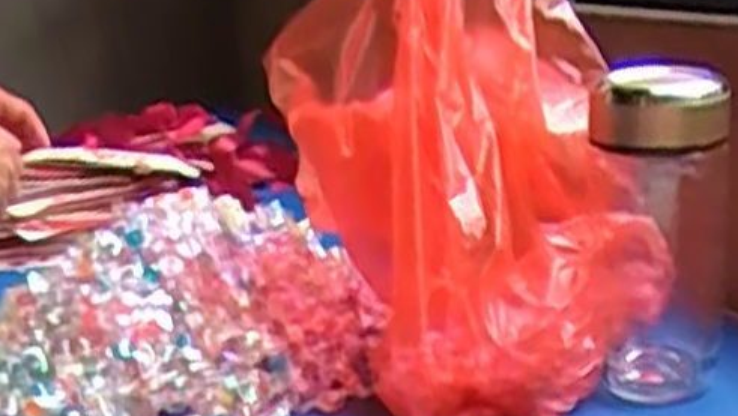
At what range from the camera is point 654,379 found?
27.13 inches

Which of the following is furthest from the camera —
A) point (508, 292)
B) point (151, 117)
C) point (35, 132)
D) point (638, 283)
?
point (151, 117)

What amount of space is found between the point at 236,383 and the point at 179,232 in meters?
0.14

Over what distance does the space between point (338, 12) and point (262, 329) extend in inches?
8.13

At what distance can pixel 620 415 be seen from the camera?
672 millimetres

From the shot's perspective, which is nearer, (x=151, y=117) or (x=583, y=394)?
(x=583, y=394)

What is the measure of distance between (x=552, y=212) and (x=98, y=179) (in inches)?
20.24

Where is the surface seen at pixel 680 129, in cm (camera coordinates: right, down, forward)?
(17.1, -4.3, 62.7)

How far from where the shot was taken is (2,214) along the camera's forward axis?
101.4 centimetres

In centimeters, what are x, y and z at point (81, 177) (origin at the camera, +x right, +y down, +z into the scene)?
(-27.4, -2.9, 108.2)

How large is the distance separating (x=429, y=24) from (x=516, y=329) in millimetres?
188

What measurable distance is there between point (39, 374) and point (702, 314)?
40.6 cm

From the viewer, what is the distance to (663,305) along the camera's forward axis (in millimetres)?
710

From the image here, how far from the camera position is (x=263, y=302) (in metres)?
0.75

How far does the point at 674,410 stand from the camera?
0.67 m

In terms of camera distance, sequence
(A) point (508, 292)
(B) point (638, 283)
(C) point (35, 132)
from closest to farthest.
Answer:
1. (A) point (508, 292)
2. (B) point (638, 283)
3. (C) point (35, 132)

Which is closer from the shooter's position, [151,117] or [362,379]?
[362,379]

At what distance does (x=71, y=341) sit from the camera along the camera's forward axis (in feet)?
2.34

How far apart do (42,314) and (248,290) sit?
13.6cm

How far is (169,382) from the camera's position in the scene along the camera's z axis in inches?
26.85

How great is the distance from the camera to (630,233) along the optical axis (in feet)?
2.28

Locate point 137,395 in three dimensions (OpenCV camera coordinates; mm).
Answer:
(-138, 112, 675)

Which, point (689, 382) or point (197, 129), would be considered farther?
point (197, 129)
